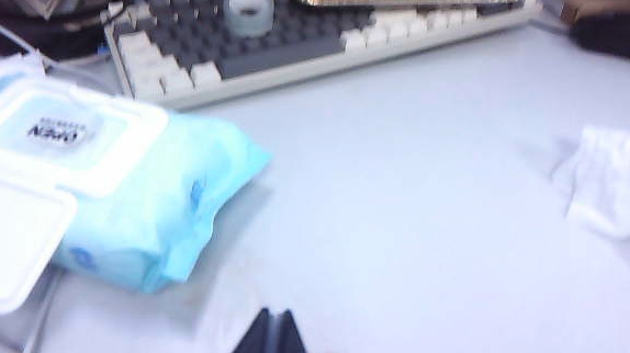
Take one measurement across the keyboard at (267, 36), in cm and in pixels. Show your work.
True size ≈ 44.0 cm
Endpoints: (112, 57), (538, 2)
Size in the image = √((538 − 112)² + (57 − 2)²) = 430 px
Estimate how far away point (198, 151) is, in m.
0.319
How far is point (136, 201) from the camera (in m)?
0.279
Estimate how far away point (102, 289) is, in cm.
29.3
